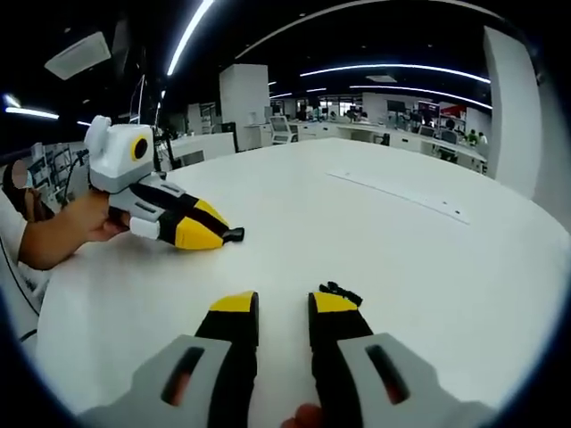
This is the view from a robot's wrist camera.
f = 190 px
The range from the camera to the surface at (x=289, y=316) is 118 mm.
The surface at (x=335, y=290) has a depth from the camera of 128 mm.
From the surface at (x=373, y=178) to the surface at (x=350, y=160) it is 157 mm.
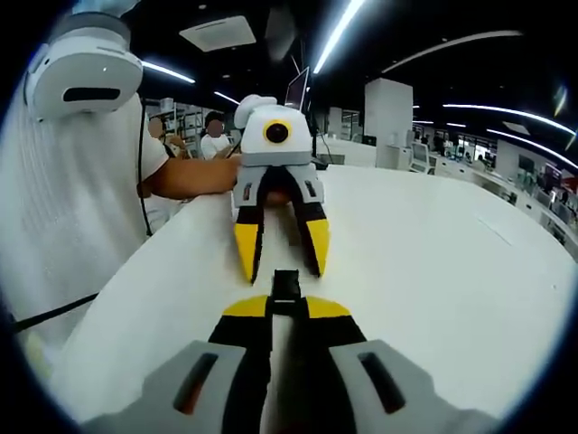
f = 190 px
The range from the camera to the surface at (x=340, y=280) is 157 mm.
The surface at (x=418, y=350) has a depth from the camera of 84 mm.
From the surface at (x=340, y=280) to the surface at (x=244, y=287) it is 83 mm.
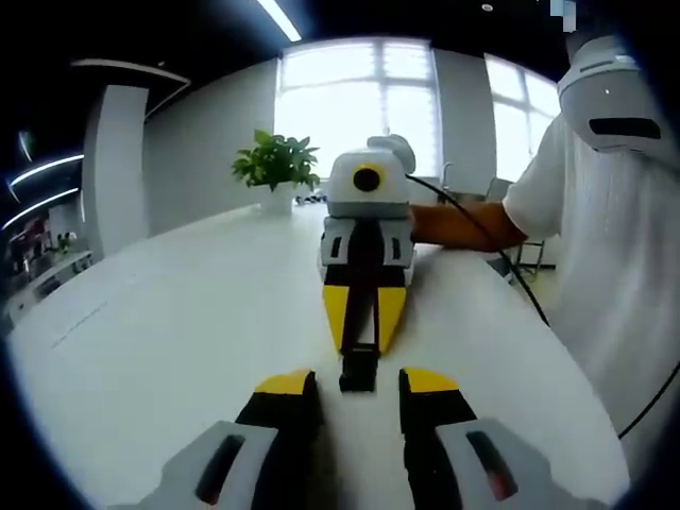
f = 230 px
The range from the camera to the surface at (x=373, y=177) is 178 mm.
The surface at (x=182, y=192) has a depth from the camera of 2337 mm.
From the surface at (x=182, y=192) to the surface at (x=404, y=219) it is 3304 mm.
